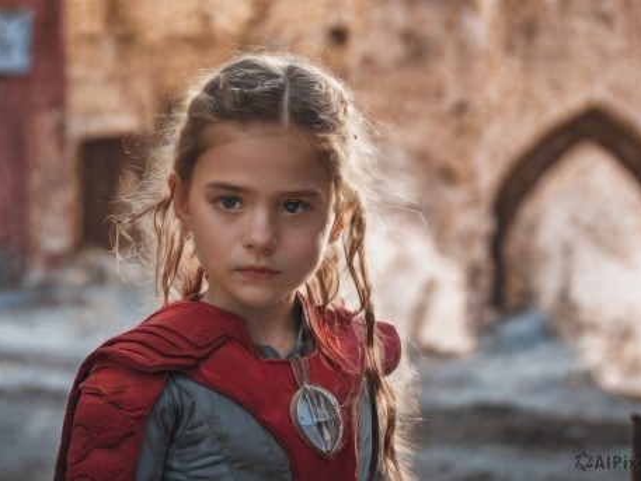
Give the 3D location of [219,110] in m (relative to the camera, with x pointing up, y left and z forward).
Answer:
(0.18, 0.14, 1.48)

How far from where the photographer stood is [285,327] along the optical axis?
5.21 ft

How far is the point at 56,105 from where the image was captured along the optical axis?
1279cm

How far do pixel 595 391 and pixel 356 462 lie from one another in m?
7.38

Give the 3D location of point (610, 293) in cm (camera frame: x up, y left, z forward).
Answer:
(-83, -451, 1708)

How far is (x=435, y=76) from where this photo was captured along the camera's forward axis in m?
11.1

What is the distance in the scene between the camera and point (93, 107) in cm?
1276

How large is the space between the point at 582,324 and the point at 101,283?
7.91 meters

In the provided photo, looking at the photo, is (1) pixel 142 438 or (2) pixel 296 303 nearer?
(1) pixel 142 438

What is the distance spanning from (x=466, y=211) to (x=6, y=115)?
549cm

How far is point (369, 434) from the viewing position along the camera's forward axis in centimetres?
159

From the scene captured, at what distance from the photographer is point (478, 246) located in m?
11.7

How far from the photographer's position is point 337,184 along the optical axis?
5.10 feet

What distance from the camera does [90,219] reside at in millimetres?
13074

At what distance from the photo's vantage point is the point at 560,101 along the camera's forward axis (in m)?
12.8

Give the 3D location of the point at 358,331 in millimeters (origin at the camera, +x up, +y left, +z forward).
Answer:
(-139, -58, 1662)

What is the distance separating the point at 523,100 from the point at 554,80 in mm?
432

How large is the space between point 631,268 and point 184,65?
867 centimetres

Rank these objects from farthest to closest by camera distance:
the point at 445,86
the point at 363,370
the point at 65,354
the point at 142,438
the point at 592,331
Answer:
the point at 592,331
the point at 445,86
the point at 65,354
the point at 363,370
the point at 142,438

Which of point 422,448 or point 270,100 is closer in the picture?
point 270,100

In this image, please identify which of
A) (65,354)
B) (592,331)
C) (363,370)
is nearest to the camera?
(363,370)

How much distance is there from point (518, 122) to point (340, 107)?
11.5 meters

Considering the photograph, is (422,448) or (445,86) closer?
(422,448)
